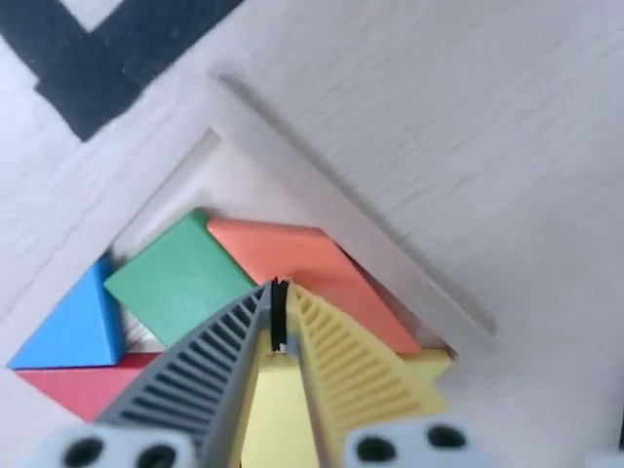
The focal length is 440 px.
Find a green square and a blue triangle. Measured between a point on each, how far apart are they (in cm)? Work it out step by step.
Green square: pixel (182, 277), depth: about 13.3 cm
Blue triangle: pixel (81, 335), depth: about 13.9 cm
Gap in the image plane: about 3.8 cm
Depth gap = 13.9 - 13.3 = 0.6 cm
Straight-line distance = sqrt(gap in the image plane^2 + depth gap^2) = sqrt(3.8^2 + 0.6^2) = 3.8 cm
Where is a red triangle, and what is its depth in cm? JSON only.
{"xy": [85, 390], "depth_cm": 14.5}
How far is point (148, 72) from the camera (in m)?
0.119
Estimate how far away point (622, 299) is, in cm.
14.2
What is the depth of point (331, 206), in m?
0.132
